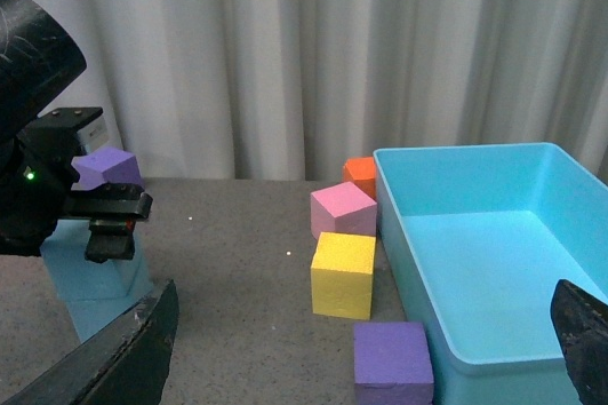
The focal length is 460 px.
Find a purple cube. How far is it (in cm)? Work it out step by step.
Pixel: (392, 366)
Edges: (354, 375), (432, 375)
Apparent size = 432 - 354 = 78 px
Real size ≈ 5.7 cm
Depth = focal length · real size / apparent size = 460 · 5.7 / 78 = 33.6 cm
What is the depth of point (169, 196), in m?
0.671
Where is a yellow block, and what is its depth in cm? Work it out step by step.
Pixel: (342, 269)
Edges: (339, 316), (344, 234)
Apparent size = √((344 - 339)² + (316 - 234)²) = 82 px
Real size ≈ 8.3 cm
Depth = focal length · real size / apparent size = 460 · 8.3 / 82 = 46.6 cm
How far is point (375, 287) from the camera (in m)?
0.497
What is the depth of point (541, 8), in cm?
59.3
